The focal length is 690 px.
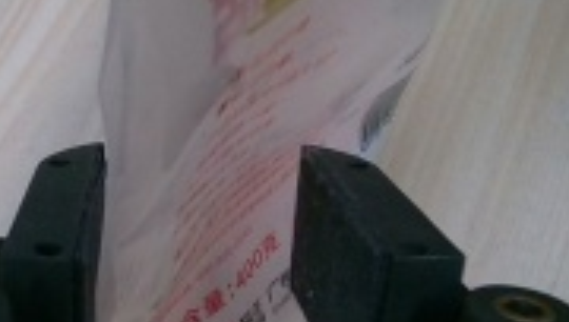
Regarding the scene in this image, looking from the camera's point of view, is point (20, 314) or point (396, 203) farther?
point (396, 203)

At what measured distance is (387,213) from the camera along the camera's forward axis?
0.09 metres

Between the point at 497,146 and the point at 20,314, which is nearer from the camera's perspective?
the point at 20,314

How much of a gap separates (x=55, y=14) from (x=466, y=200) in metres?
0.15

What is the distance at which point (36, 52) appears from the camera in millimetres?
230

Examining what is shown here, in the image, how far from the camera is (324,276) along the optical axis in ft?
0.33

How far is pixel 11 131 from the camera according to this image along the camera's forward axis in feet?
0.71

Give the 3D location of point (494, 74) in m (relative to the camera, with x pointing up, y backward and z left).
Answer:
(0.027, -0.238, -0.066)

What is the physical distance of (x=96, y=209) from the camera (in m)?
0.10

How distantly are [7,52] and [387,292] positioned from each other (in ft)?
0.62

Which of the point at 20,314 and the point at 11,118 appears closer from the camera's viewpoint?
the point at 20,314

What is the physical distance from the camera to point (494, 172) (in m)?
0.22

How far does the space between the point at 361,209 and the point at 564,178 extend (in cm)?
14.8

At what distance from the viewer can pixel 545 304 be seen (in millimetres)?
81

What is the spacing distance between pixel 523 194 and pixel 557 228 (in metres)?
0.01

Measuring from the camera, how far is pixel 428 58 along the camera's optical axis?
23.8cm

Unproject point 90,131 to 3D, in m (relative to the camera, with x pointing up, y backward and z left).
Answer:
(0.010, -0.218, 0.063)
